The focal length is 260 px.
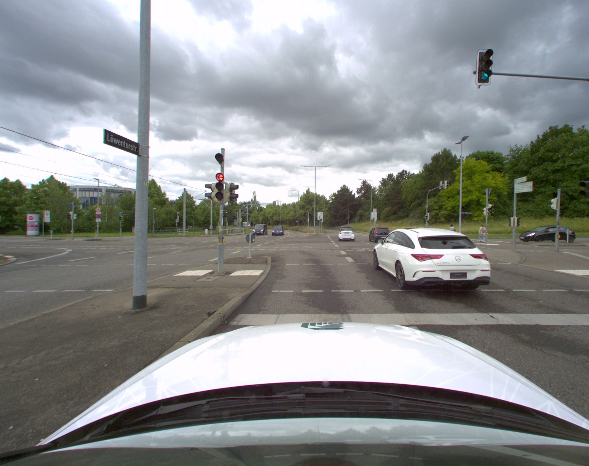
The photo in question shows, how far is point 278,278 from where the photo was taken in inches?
303

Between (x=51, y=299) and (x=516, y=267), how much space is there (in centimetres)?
1316

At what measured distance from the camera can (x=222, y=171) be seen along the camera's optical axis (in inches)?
328

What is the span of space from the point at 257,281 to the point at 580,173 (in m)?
55.5

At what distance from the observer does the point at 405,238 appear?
5969 millimetres

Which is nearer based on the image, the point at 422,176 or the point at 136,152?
the point at 136,152

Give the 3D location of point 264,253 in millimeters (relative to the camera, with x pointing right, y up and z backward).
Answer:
(-1544, -1085, -14172)

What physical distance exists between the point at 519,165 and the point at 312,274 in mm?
63794

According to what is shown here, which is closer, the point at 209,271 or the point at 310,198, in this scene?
the point at 209,271

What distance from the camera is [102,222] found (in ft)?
156

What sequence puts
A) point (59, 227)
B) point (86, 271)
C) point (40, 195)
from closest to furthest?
1. point (86, 271)
2. point (59, 227)
3. point (40, 195)

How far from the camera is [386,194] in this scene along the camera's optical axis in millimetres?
73145

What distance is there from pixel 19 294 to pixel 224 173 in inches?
217

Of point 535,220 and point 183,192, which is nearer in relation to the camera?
point 535,220

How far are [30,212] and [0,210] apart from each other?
7648 millimetres

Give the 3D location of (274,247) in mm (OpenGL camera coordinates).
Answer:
(-1353, -1001, -18470)

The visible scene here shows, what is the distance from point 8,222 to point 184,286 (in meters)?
75.3

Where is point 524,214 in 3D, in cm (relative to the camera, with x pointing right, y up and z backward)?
(3880, 296, -3999)

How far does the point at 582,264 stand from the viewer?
27.5 ft

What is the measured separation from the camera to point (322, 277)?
25.1 feet

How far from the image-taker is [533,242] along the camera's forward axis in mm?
17974

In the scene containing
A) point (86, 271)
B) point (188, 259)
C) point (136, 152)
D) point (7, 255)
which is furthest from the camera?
point (7, 255)

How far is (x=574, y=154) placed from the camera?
36213mm
